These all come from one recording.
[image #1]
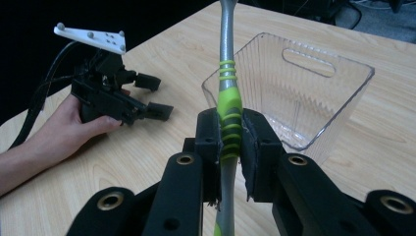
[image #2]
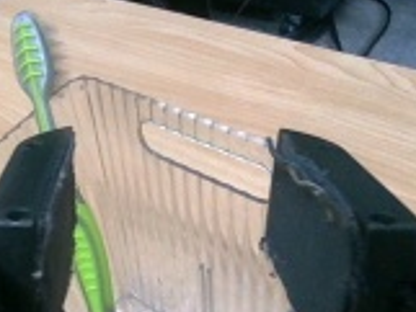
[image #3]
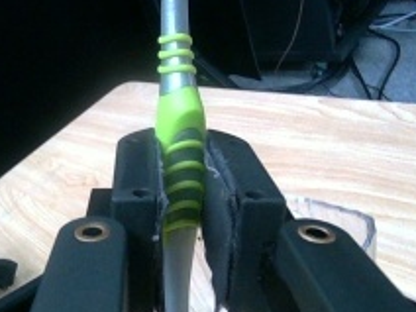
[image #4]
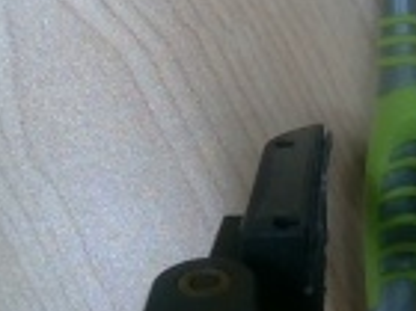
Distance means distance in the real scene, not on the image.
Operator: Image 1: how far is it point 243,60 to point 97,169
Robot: 242 millimetres
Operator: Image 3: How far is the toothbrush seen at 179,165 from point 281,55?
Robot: 1642 millimetres
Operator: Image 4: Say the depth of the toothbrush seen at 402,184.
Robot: 86 millimetres
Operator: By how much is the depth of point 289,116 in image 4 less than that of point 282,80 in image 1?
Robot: 121 millimetres
